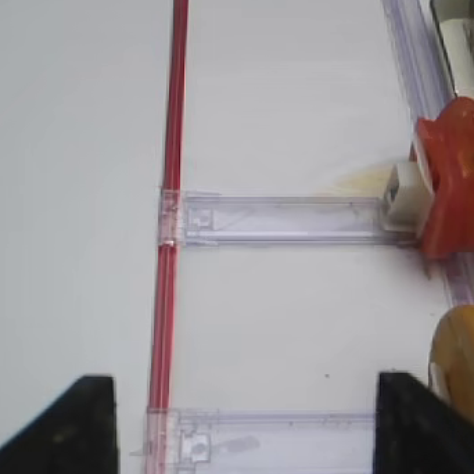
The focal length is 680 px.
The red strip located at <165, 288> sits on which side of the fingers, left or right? Left for the red strip located at <165, 288>.
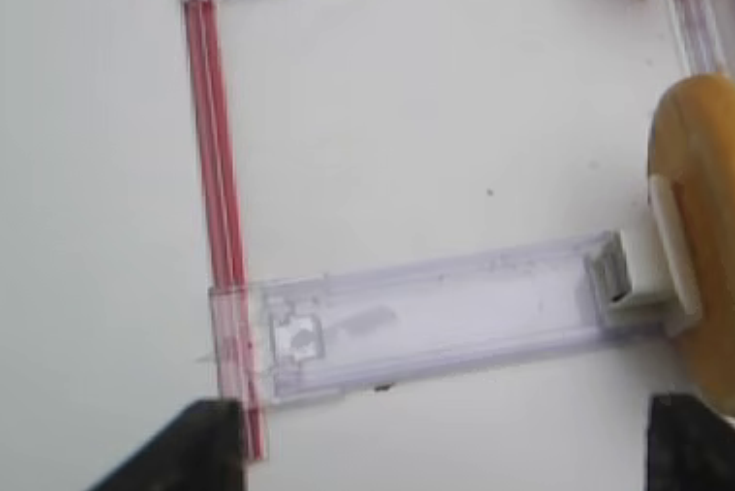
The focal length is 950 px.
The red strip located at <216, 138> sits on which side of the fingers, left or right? Left for the red strip located at <216, 138>.
